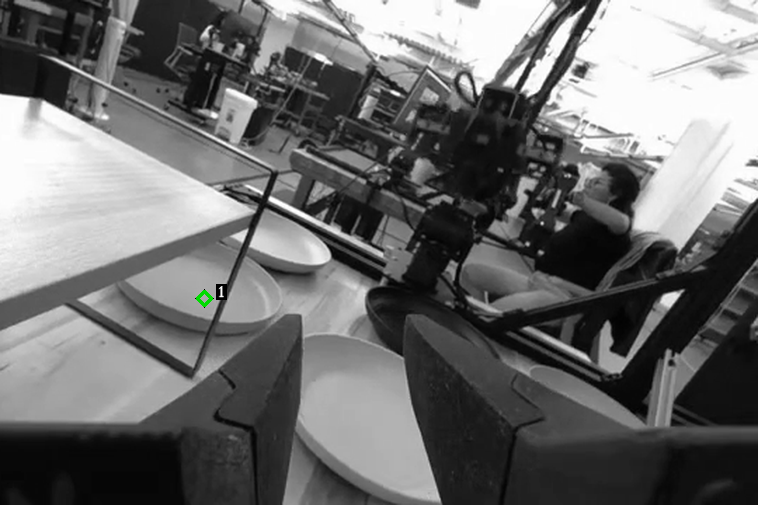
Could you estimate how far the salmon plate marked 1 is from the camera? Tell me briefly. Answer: Its depth is about 0.481 m.
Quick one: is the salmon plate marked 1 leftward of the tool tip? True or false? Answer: True
